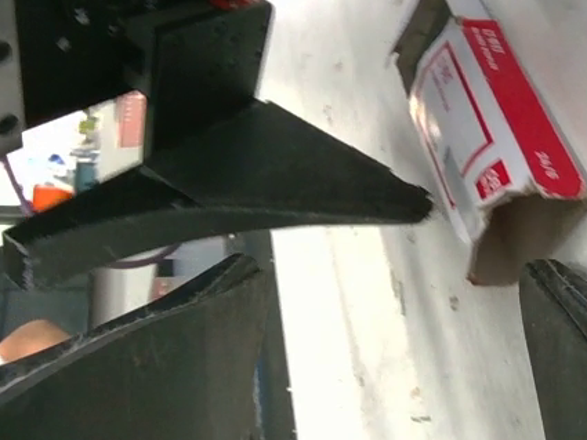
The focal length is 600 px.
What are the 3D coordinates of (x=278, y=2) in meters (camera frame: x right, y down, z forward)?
(-0.010, -0.152, 0.422)

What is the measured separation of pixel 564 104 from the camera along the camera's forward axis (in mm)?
141

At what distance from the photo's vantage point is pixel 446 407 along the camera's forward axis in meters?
0.194

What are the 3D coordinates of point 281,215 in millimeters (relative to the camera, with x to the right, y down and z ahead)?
(-3, -1, 186)

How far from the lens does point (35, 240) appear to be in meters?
0.163

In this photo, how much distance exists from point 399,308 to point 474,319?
0.171ft

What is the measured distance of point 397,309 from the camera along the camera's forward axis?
231 mm

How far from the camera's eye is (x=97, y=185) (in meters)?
0.180

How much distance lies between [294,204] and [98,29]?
7.2 centimetres

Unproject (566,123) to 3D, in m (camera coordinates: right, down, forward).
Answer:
(0.068, -0.024, 0.140)

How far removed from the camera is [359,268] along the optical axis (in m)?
0.267

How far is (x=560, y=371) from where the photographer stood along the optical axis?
0.115 metres

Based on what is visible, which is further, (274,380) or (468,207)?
(274,380)

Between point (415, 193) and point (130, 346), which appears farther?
point (415, 193)

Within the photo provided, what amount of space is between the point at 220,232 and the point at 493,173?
0.287 ft

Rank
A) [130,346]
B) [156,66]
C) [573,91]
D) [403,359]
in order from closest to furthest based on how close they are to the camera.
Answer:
[130,346] → [573,91] → [156,66] → [403,359]

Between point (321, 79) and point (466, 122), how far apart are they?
186 mm

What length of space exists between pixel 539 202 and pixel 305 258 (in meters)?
0.214

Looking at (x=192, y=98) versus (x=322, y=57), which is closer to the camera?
(x=192, y=98)

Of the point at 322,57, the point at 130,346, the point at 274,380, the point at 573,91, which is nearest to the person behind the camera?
the point at 130,346

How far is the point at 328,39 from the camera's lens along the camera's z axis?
31.6cm

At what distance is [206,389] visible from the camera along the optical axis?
0.378ft

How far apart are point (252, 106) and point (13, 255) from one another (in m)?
0.092
